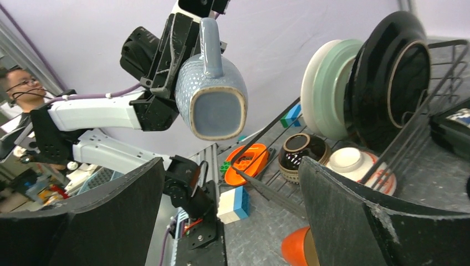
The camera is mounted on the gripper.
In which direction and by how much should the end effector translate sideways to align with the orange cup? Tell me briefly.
Roughly 3.5 inches to the right for the orange cup.
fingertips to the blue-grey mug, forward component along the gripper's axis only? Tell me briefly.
Around 1.8 inches to go.
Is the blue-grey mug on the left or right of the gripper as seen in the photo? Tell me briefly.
Left, that's it.
